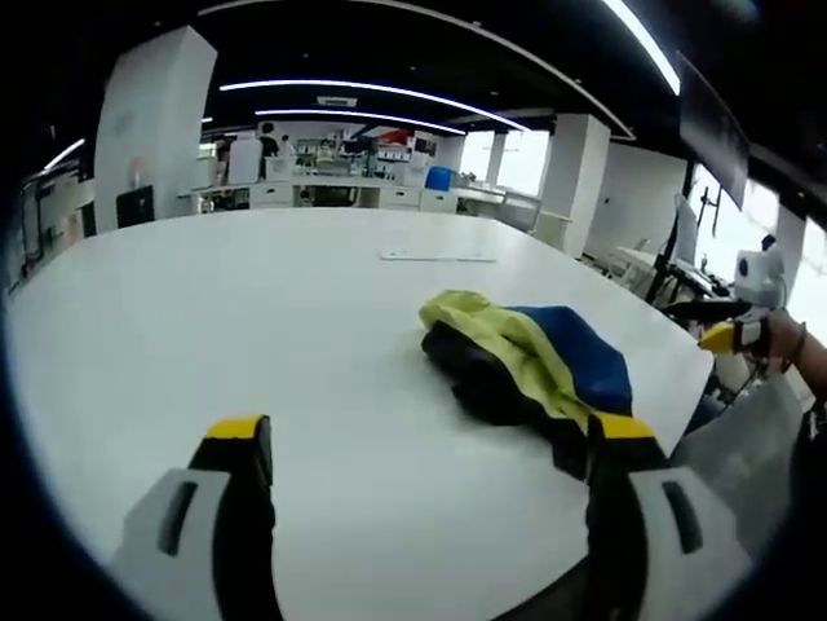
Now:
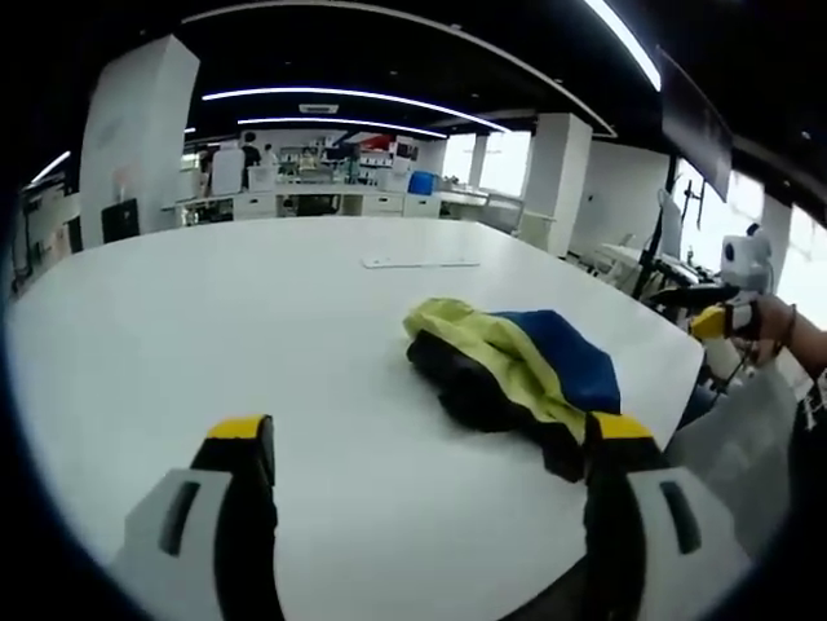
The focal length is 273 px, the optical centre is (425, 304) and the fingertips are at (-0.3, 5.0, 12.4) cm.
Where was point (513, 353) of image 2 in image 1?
[528, 348]
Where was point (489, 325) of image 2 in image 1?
[504, 319]
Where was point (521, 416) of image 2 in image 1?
[534, 410]
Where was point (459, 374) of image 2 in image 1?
[473, 365]
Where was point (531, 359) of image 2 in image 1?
[545, 354]
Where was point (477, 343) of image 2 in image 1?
[492, 336]
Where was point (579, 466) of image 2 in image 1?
[583, 465]
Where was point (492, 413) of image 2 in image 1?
[505, 406]
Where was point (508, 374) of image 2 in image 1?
[522, 368]
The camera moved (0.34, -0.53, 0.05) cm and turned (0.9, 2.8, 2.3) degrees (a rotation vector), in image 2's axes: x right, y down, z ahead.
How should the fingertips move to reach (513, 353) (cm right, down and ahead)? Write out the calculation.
In image 1: (528, 348)
Lens distortion: small
With the camera's turn undone = (528, 348) rotated by (-0.9, -2.8, -2.3) degrees = (515, 348)
Disparity in y = 348 - 353 = -5 px, too small to triangulate
Depth ≈ 26.4 cm
Right of the camera ≈ 8.9 cm
Down from the camera ≈ 5.0 cm
Offset = (right, down, depth) - fingertips = (8.9, 5.0, 26.4) - (-0.3, 5.0, 12.4) = (9.2, 0.0, 14.0) cm
Is that point where the fingertips would close? no
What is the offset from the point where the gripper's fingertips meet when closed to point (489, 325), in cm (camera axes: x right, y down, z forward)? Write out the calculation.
In image 1: (504, 319)
Lens distortion: small
With the camera's turn undone = (504, 319) rotated by (-0.9, -2.8, -2.3) degrees = (490, 320)
Disparity in y = 320 - 325 = -5 px, too small to triangulate
Depth ≈ 28.1 cm
Right of the camera = (x - centre x) × depth / focal length = (489 - 425) × 28.1 / 273 = 6.6 cm
Down from the camera = (y - centre y) × depth / focal length = (325 - 304) × 28.1 / 273 = 2.2 cm
Offset = (right, down, depth) - fingertips = (6.6, 2.2, 28.1) - (-0.3, 5.0, 12.4) = (6.9, -2.8, 15.7) cm
Is that point where the fingertips would close? no
